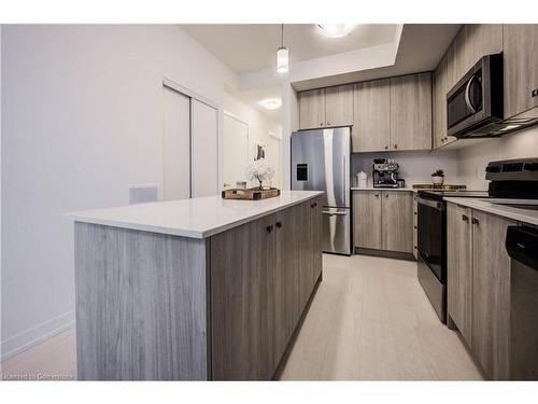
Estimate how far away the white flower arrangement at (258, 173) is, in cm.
192.7
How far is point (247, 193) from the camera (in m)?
1.71
